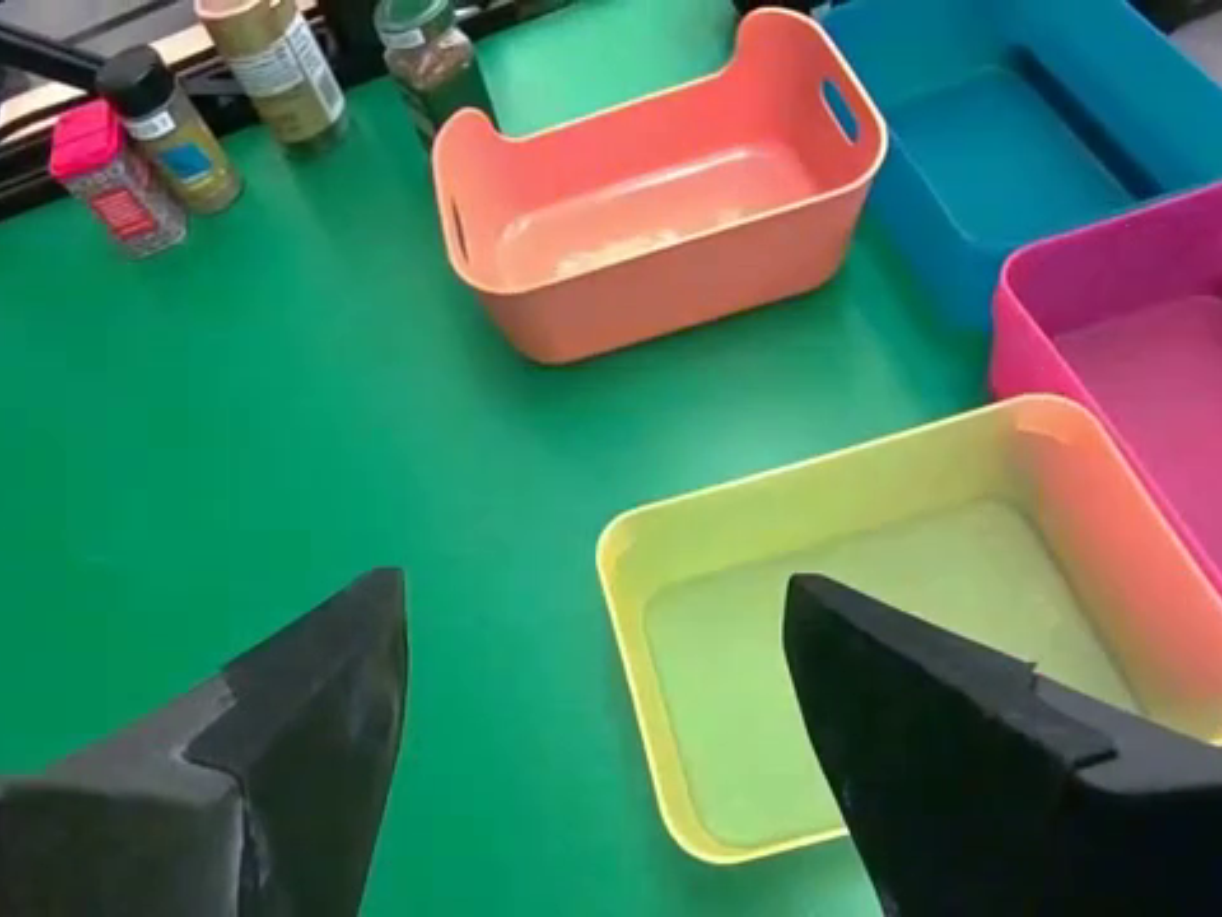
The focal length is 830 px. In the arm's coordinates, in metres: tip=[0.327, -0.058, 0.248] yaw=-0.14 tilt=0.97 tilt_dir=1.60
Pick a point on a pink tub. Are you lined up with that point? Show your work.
Pink tub: pixel (1202, 383)
Spot straight below the gripper: (700, 847)
Gap right in the picture ≈ 0.233 m
Gap up in the picture ≈ 0.182 m
Picture right, in the arm's axes = (cos(yaw), sin(yaw)) = (cos(-0.14), sin(-0.14)) = (0.990, -0.140)
Picture up, in the arm's axes = (-sin(yaw), cos(yaw)) = (0.140, 0.990)
Move = gap right × picture right + gap up × picture up = 0.233 × (0.990, -0.140) + 0.182 × (0.140, 0.990) = (0.256, 0.148) m
Goal = tip + move = (0.327, -0.058) + (0.256, 0.148) = (0.583, 0.090) m
Distance to move = √(0.256² + 0.148²) = 0.296 m
Lined up (within 0.02 m)? 0.296 ≥ 0.02, so no
